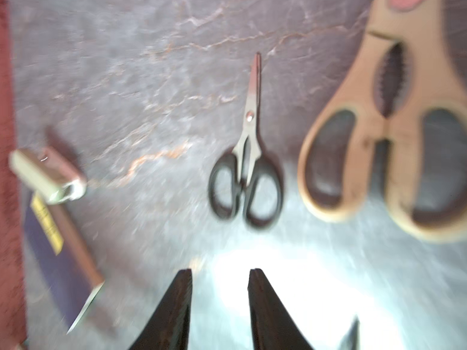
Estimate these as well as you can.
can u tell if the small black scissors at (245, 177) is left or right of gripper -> right
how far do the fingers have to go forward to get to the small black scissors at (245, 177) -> 7.6 cm
